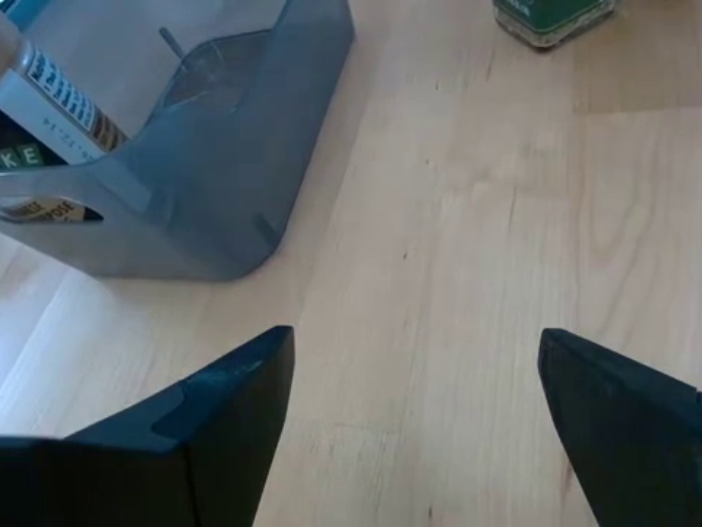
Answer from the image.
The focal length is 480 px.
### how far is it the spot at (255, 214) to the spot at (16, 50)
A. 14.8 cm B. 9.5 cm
B. 9.5 cm

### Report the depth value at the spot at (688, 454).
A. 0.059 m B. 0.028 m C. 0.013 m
A. 0.059 m

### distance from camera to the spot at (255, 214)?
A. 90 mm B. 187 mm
B. 187 mm

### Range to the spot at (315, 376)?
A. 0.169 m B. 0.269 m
A. 0.169 m

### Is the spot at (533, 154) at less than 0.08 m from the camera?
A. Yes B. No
B. No

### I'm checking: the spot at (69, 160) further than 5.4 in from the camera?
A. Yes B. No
A. Yes

